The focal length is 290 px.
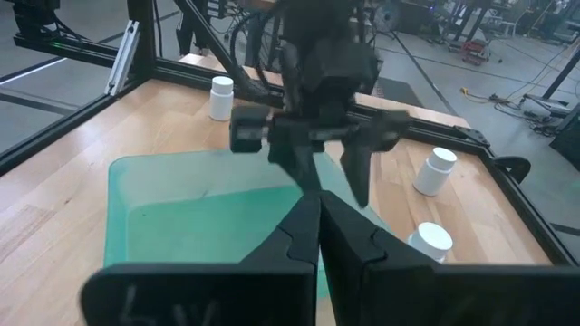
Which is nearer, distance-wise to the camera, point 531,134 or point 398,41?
point 531,134

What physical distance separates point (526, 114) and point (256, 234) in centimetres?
440.0

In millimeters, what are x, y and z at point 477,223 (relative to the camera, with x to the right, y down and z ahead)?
(286, 91, 447)

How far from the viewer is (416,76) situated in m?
3.707

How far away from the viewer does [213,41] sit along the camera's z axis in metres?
0.562

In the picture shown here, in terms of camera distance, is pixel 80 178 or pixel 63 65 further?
pixel 63 65

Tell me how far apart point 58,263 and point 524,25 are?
230.82 inches

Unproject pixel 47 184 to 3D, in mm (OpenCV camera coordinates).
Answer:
(-287, 25, 349)

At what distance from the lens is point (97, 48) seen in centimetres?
63.6

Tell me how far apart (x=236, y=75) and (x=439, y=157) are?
403 millimetres

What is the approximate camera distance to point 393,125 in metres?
0.301

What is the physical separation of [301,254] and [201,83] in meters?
0.614

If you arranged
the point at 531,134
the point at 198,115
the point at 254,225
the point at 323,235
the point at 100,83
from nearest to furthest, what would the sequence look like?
the point at 323,235 → the point at 254,225 → the point at 198,115 → the point at 100,83 → the point at 531,134

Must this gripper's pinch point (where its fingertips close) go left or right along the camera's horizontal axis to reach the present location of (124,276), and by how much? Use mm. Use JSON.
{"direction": "left", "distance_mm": 30}

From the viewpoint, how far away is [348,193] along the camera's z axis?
1.145 feet

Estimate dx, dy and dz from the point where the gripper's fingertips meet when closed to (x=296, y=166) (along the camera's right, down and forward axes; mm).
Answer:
(-3, -16, 165)

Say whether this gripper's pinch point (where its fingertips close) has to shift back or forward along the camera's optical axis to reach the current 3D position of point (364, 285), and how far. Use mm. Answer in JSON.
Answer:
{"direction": "back", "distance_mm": 47}

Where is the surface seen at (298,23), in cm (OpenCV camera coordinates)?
(0.9, -13.4, 28.4)

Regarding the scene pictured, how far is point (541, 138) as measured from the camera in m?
3.216

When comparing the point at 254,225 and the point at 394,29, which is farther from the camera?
the point at 394,29

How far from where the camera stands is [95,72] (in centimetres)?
229.2

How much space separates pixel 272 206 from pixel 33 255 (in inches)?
9.82

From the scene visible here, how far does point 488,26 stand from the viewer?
4.384 m

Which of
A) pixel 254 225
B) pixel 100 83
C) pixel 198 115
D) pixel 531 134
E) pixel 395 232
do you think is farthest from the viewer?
pixel 531 134

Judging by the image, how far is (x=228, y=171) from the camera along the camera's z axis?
0.377m

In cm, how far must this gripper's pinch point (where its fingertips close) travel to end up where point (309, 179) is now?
15.3

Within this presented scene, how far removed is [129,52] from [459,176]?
663 millimetres
